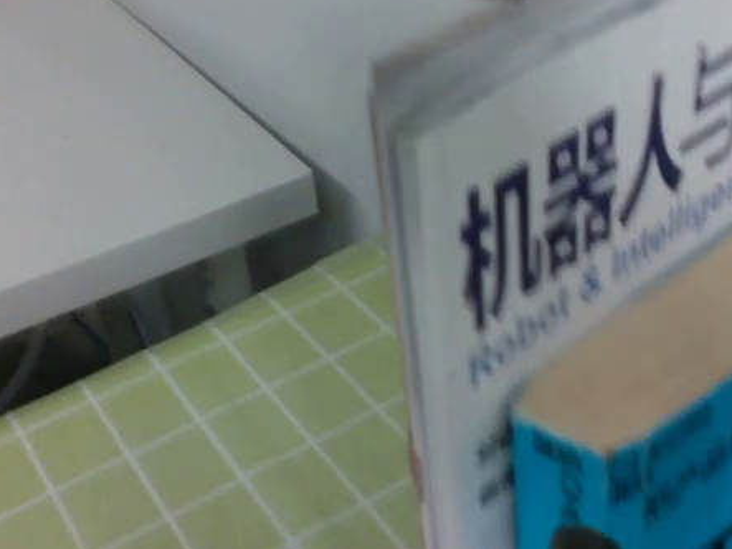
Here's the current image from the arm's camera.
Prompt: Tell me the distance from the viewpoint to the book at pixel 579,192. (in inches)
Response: 7.1

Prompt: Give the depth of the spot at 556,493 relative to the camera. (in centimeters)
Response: 19.1

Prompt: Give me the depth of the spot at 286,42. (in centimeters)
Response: 64.0

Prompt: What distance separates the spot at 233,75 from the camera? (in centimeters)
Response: 71.8

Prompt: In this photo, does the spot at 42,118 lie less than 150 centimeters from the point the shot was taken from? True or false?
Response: True

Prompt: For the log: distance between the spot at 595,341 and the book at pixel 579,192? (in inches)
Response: 1.3

